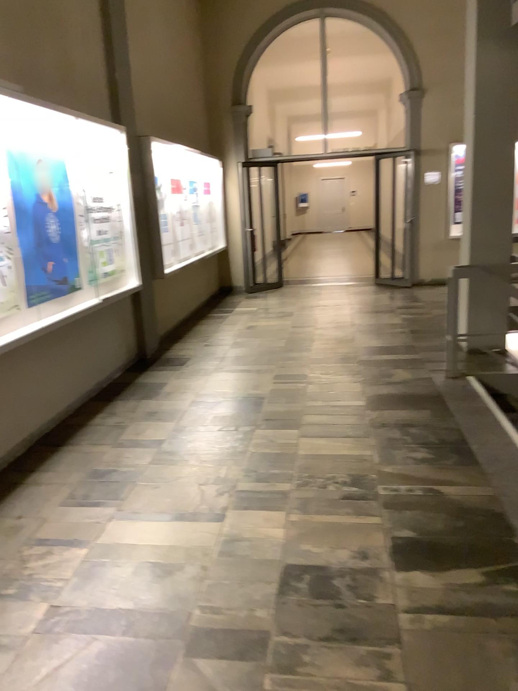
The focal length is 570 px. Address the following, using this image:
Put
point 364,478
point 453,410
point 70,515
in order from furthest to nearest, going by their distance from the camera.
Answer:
point 453,410, point 364,478, point 70,515

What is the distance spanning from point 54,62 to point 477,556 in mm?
4312

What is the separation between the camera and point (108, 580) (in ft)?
7.74

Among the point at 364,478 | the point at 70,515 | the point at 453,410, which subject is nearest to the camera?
the point at 70,515

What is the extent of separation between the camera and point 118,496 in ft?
9.98

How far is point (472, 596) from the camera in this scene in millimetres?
2166

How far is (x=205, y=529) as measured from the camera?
2.70 m

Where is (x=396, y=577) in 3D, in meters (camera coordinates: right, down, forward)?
(0.56, 0.96, 2.30)

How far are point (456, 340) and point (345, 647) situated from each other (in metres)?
3.48

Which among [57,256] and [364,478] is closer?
[364,478]

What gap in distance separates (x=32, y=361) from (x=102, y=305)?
1126 mm

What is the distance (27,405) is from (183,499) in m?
1.47

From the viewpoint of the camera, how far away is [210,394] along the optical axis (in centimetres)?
461

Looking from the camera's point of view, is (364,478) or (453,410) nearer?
(364,478)

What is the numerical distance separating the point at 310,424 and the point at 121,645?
2.13m

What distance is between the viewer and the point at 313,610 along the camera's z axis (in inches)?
84.1

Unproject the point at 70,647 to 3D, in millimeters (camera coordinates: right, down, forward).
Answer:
(-658, 1085, 2008)

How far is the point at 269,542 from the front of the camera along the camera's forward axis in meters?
2.57

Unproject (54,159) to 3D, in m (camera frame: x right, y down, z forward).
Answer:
(-1.47, -1.29, 4.14)

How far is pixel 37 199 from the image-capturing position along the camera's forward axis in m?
3.93

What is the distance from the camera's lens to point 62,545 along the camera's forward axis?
2.63 metres

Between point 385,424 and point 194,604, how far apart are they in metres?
2.04

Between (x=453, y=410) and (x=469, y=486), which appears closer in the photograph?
(x=469, y=486)
